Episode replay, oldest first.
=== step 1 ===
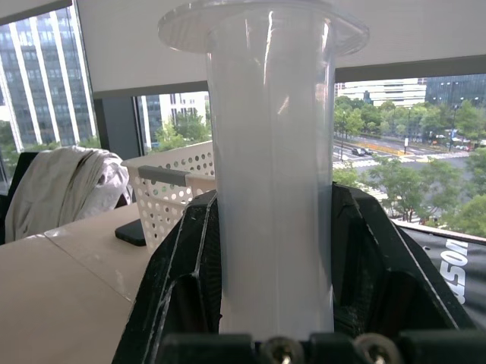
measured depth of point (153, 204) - 34.8 cm
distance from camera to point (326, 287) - 8.8 cm
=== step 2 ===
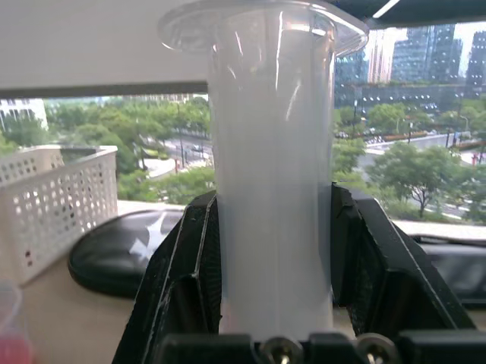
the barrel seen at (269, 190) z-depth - 8.0 cm
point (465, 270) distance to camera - 32.0 cm
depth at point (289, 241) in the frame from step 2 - 8.3 cm
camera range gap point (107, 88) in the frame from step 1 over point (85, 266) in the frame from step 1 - 58.7 cm
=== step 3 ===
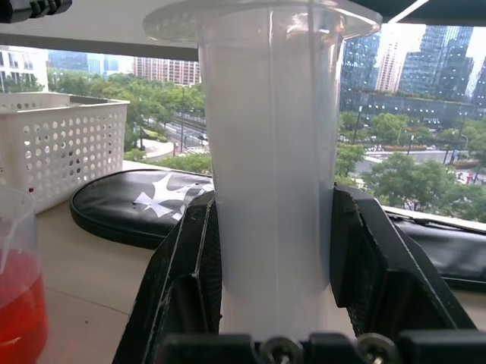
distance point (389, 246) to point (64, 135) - 39.1 cm
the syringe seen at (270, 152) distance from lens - 7.4 cm
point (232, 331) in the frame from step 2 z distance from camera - 9.2 cm
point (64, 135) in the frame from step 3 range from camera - 36.0 cm
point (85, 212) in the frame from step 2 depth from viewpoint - 42.1 cm
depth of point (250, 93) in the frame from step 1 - 7.6 cm
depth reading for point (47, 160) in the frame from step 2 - 53.0 cm
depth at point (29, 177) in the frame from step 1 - 87.7 cm
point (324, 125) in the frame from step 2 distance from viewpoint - 8.2 cm
